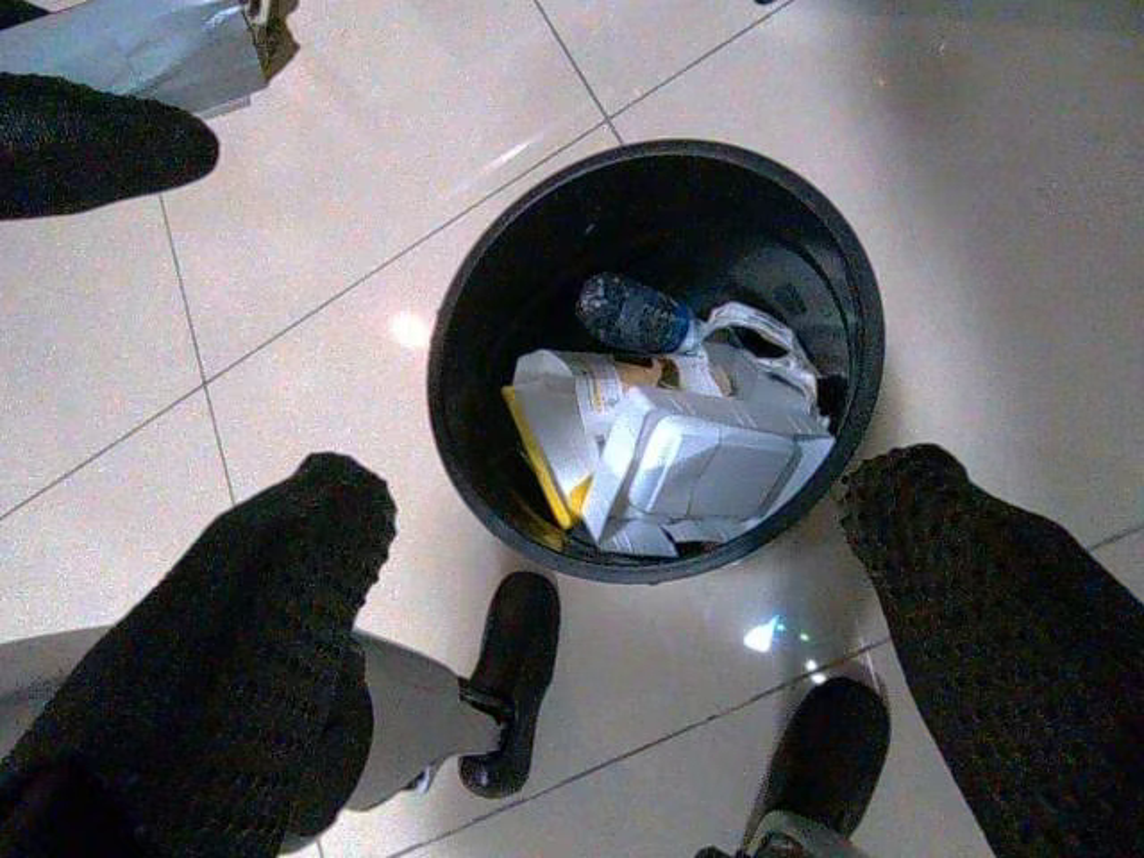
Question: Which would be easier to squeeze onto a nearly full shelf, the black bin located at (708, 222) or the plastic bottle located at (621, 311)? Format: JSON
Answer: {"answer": "the plastic bottle"}

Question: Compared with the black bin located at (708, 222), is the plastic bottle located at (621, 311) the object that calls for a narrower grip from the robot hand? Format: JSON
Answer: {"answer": "yes"}

